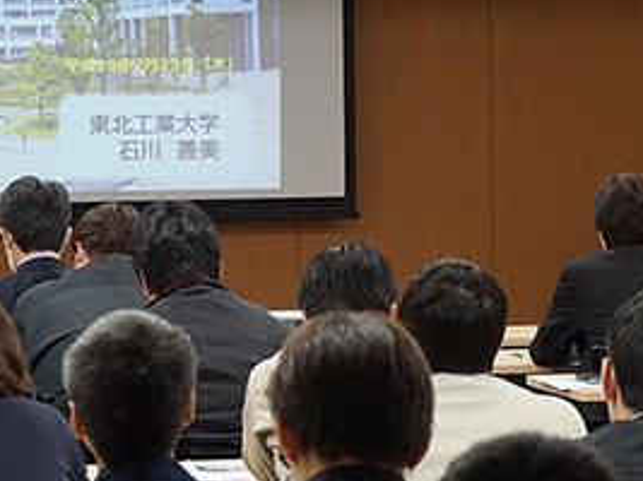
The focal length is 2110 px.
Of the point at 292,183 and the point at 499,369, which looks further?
the point at 292,183

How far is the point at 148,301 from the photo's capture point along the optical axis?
19.6 feet

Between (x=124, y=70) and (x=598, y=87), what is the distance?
262 centimetres

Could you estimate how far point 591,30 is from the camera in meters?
11.5

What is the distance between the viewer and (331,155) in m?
11.0

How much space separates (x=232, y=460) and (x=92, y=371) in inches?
79.5

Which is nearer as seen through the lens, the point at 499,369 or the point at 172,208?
the point at 172,208

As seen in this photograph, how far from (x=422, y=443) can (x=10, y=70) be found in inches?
329

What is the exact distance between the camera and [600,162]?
11542 mm

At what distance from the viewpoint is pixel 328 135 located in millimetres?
10968

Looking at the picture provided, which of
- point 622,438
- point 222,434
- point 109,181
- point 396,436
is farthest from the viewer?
point 109,181

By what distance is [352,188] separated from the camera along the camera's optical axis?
11097 millimetres

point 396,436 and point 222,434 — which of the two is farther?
point 222,434

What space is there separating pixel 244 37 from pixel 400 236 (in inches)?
55.0

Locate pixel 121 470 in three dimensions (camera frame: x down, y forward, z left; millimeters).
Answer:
(335, 3084, 291)

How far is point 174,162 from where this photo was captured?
10.8m

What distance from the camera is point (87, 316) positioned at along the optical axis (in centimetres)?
606

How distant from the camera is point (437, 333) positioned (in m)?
4.23

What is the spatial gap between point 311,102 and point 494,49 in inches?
45.1

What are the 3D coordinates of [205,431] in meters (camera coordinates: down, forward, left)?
(0.48, 5.28, 0.29)

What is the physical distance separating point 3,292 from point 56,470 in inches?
129

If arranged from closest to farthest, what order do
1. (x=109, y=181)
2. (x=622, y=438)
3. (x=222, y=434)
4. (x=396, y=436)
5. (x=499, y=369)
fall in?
(x=396, y=436)
(x=622, y=438)
(x=222, y=434)
(x=499, y=369)
(x=109, y=181)

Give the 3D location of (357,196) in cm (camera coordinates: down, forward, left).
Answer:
(-24, 1129, -19)
